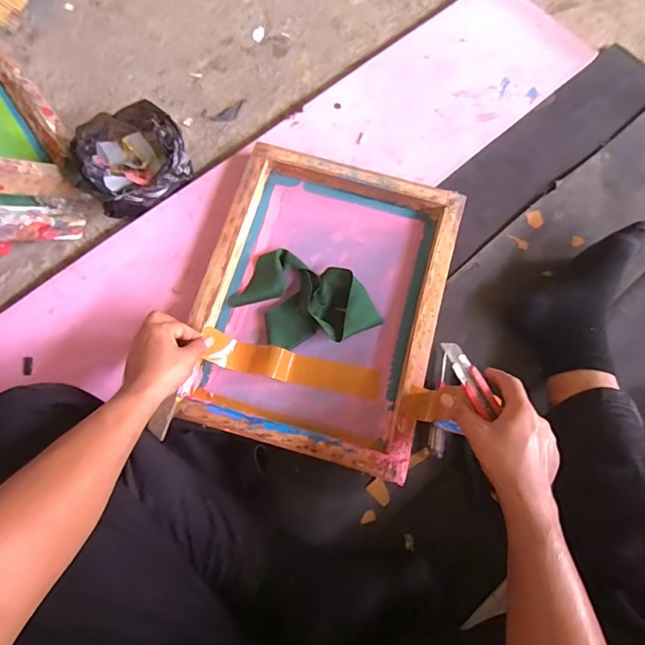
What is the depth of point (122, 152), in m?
0.67
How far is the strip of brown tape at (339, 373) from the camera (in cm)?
65.3
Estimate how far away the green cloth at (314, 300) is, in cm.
69.6
